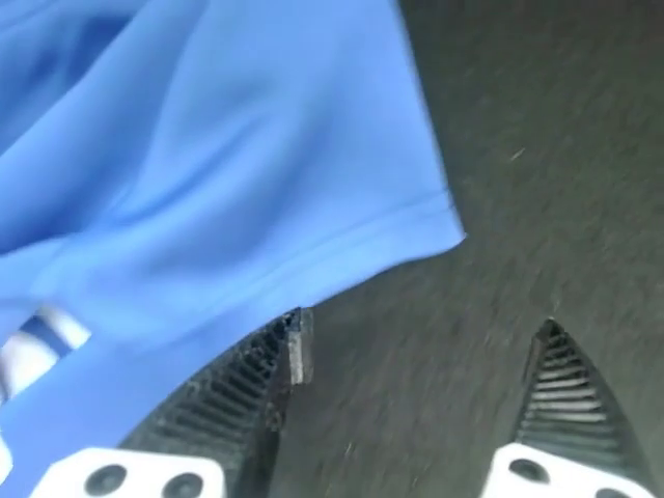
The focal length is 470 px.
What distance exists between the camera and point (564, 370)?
0.102m

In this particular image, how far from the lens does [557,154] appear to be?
15.6 cm

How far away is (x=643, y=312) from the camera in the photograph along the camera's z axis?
16.5 centimetres

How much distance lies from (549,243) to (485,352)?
4.5 centimetres

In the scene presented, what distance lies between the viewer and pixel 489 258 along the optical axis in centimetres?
16.2

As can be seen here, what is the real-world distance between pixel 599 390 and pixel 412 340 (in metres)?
0.078

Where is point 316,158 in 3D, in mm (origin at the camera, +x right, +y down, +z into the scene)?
(-10, -32, 164)

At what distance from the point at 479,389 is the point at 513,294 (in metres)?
0.038

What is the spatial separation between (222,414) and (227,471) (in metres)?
0.014

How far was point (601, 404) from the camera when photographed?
0.093 metres

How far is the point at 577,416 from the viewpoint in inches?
3.53

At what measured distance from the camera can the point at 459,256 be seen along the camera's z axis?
6.40 inches

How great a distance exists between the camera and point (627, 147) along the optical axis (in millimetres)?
155

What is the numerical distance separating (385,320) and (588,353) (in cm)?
7.4

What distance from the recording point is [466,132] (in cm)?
15.5

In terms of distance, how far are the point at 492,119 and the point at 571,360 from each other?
0.083m

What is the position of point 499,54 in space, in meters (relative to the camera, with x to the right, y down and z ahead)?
(0.050, -0.063, 0.151)

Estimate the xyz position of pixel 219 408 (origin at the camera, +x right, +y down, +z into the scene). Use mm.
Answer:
(-24, 31, 92)
